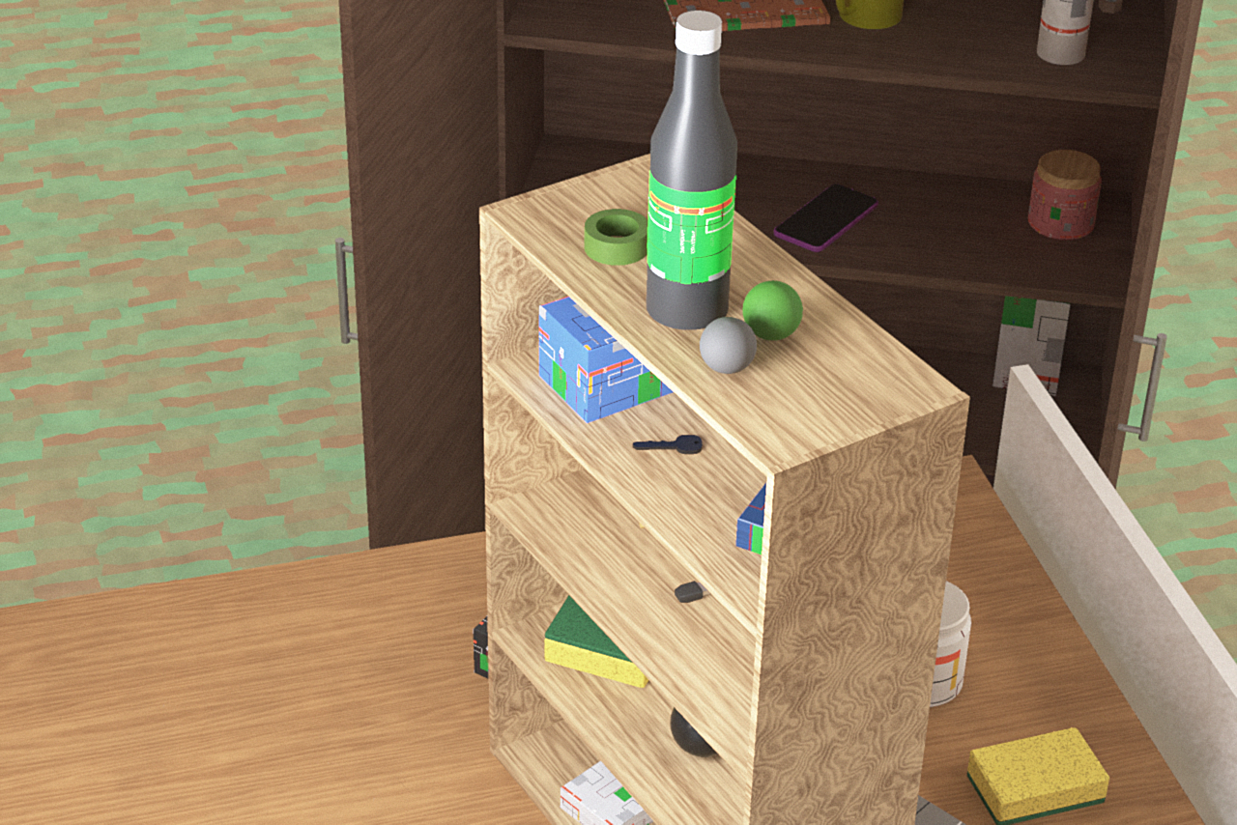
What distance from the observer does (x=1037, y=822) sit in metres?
2.157

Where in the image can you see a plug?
(690, 591)

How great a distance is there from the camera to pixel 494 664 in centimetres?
214.6

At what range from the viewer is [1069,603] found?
2.481 m

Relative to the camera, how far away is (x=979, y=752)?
2.182 meters

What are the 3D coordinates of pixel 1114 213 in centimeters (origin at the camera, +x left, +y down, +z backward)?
(-67.4, -27.1, -330.2)

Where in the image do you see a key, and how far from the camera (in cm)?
(678, 444), 186.3 cm

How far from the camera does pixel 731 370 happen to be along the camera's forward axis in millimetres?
1684

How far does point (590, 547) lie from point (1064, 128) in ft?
5.045

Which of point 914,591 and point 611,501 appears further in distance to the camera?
point 611,501

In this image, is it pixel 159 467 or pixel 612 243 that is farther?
pixel 159 467

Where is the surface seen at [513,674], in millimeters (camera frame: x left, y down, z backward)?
(93, 234, -2168)

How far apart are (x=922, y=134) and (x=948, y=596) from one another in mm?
1236

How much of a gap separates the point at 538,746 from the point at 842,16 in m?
1.258

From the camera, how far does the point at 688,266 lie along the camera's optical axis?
1.709m

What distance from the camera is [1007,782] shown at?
7.061 feet

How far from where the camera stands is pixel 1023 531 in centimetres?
257.2

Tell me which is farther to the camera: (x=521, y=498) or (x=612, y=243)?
(x=521, y=498)

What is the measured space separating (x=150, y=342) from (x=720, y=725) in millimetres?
2424
